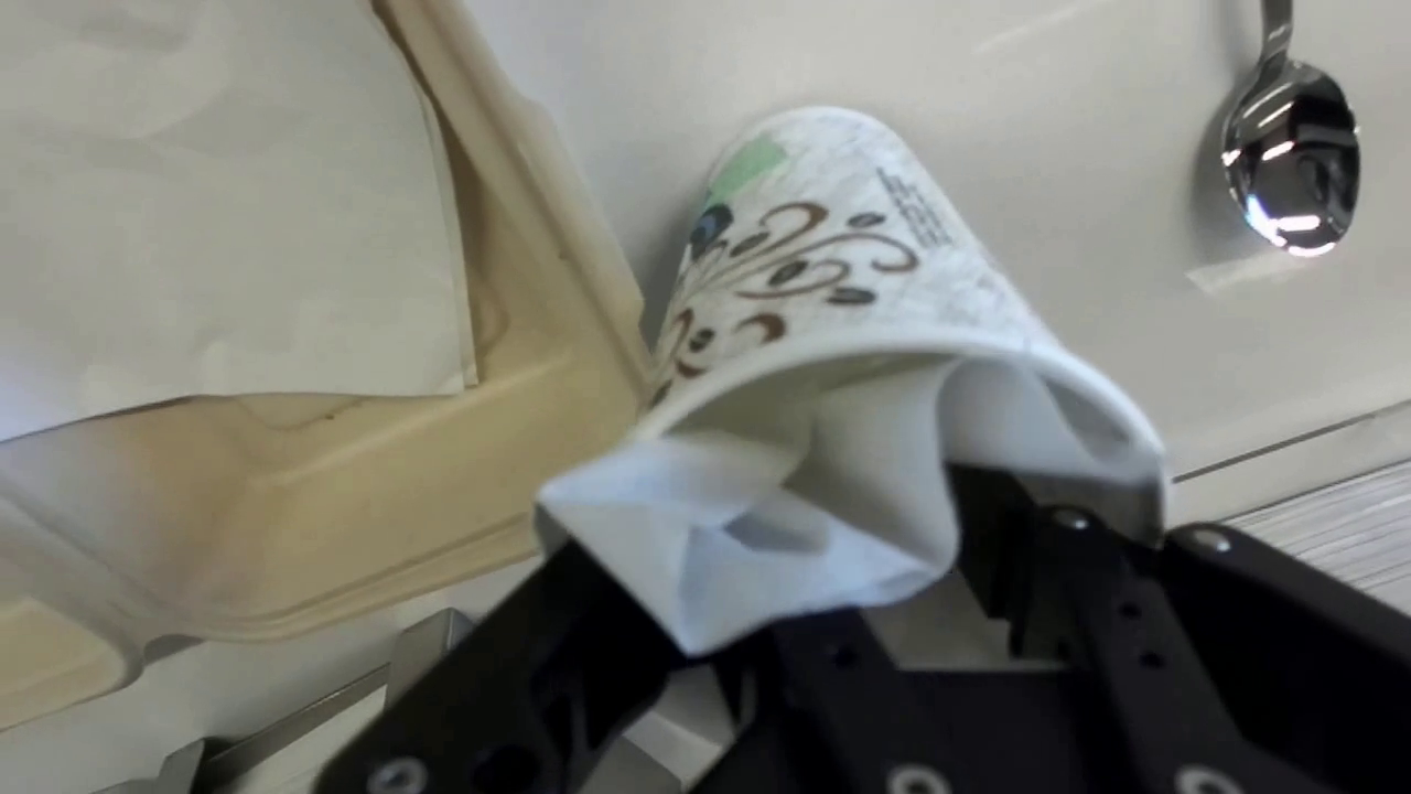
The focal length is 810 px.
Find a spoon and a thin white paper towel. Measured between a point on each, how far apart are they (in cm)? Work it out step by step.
Spoon: at (1291, 158), depth ≈ 21.3 cm
Thin white paper towel: at (233, 235), depth ≈ 19.4 cm
Offset in the image plane ≈ 26.8 cm
Depth offset = 21.3 - 19.4 = 1.9 cm
Distance = √(offset in the image plane² + depth offset²) = √(26.8² + 1.9²) = 26.9 cm
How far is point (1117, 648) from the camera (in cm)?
8.9
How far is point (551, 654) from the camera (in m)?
0.094
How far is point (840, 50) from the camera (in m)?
0.194
